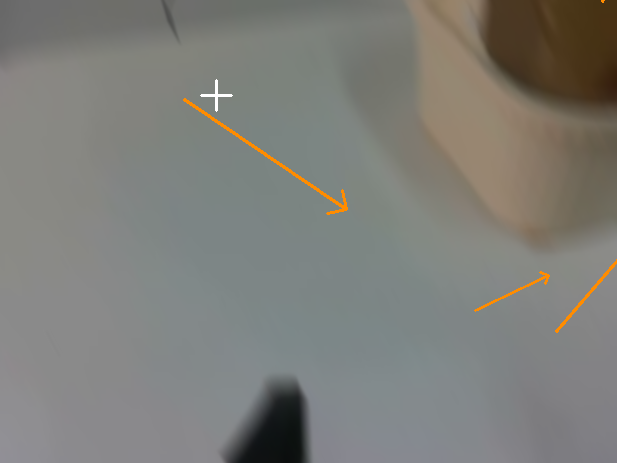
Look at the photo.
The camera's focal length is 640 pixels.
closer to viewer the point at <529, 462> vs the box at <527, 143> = The point at <529, 462>.
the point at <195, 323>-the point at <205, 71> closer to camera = The point at <195, 323>.
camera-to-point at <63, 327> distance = 45 centimeters.
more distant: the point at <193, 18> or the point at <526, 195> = The point at <193, 18>.
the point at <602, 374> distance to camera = 39 centimeters.
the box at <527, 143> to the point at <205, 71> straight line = 37 centimeters.
